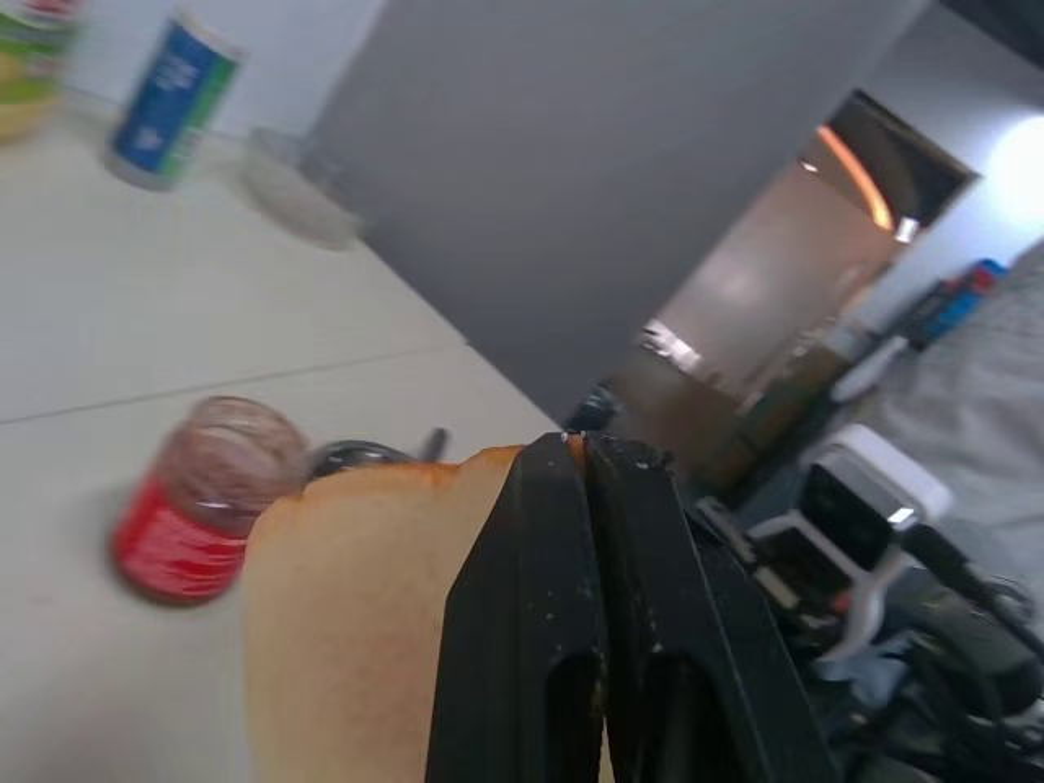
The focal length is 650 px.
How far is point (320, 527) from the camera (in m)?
0.125
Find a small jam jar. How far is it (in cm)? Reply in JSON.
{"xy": [237, 455], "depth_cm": 25.1}
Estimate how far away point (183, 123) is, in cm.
50.6
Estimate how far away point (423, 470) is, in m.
0.126
